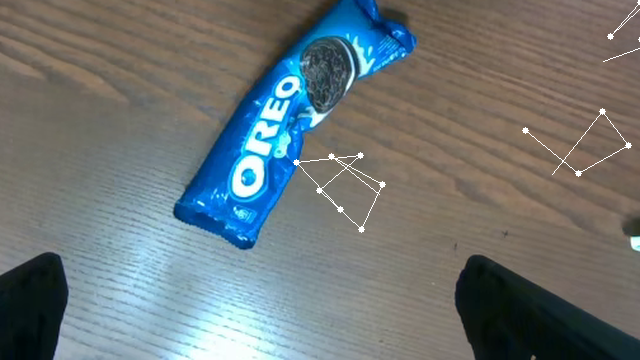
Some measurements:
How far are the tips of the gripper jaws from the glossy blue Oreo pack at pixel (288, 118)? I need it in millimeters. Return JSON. {"result_mm": 177}
